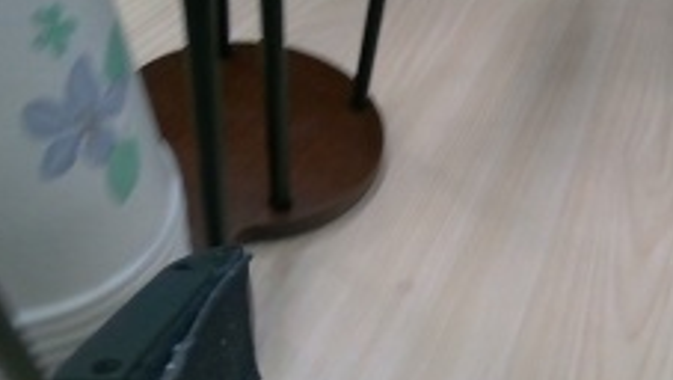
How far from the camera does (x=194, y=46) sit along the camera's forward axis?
5.68 inches

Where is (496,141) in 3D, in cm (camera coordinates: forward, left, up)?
(28.3, -7.2, 2.2)

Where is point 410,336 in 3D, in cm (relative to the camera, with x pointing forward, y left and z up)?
(20.9, -2.5, -4.9)

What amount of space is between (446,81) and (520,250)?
10.5 centimetres

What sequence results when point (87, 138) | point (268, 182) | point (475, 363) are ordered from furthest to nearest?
1. point (268, 182)
2. point (475, 363)
3. point (87, 138)

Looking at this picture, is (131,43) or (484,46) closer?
(131,43)

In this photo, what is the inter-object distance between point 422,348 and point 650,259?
105 mm

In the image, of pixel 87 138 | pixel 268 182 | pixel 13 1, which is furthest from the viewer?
pixel 268 182

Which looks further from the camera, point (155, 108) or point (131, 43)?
point (131, 43)

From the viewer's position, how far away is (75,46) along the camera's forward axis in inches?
4.70

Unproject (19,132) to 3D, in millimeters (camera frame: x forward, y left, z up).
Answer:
(118, 53, 9)

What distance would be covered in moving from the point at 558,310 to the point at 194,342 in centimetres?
17.4

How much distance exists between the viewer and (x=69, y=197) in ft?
0.43

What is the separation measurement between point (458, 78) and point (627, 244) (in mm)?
116

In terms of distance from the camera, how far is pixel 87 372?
2.65 inches

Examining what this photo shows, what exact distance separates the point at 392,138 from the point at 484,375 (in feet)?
0.38

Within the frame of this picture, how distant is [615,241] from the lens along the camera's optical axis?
0.24 metres

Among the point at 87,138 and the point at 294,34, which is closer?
the point at 87,138

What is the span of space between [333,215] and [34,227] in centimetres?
12.3

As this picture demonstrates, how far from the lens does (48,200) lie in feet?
0.42

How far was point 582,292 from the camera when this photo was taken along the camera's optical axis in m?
0.23

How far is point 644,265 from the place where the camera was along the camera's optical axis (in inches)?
9.38

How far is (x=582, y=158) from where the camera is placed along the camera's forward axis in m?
0.28
